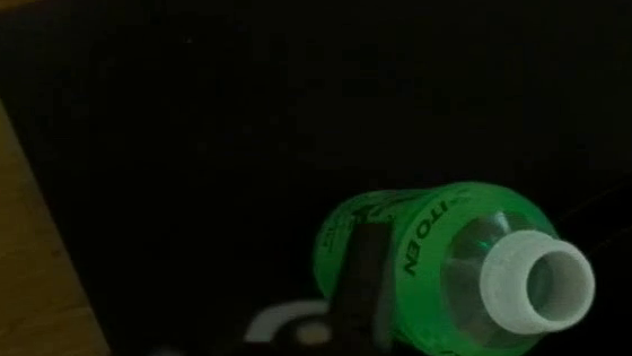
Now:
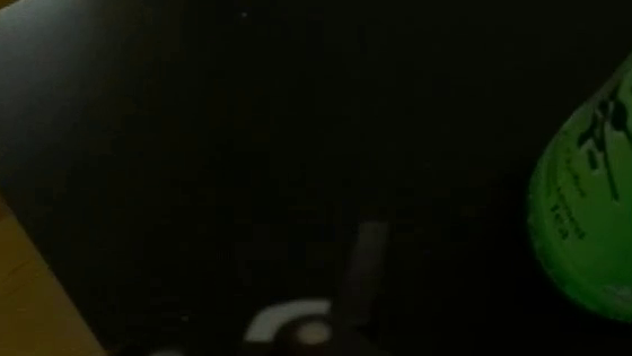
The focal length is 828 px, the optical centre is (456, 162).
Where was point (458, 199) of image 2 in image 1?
[297, 192]
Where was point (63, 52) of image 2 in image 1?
[69, 39]
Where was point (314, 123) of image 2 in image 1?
[220, 123]
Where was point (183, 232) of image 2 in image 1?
[123, 174]
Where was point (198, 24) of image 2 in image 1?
[160, 39]
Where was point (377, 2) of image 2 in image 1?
[281, 50]
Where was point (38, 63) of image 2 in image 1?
[52, 43]
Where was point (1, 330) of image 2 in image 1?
out of view
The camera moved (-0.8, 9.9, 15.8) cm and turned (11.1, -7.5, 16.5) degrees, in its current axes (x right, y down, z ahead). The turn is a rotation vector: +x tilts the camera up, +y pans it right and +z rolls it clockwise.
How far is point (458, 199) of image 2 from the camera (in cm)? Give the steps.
In image 1: (297, 192)
Lens distortion: small
Without the rotation = (297, 192) rotated by (-11.1, 7.5, -16.5) degrees = (441, 382)
Disparity in y = 382 - 199 = 183 px
Pixels from centre = 382 - 162 = 220 px
Depth = (focal length * move down - pixels from centre * move ahead) / disparity = (828 * 9.9 - 220 * 15.8) / 183 = (8197.2 - 3476) / 183 = 4721.2 / 183 = 25.8 cm
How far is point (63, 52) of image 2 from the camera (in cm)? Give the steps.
In image 1: (69, 39)
Lens distortion: small
Without the rotation = (69, 39) rotated by (-11.1, 7.5, -16.5) degrees = (197, 295)
Disparity in y = 295 - 52 = 243 px
Pixels from centre = 295 - 162 = 133 px
Depth = (focal length * move down - pixels from centre * move ahead) / disparity = (828 * 9.9 - 133 * 15.8) / 243 = (8197.2 - 2101.4) / 243 = 6095.8 / 243 = 25.1 cm
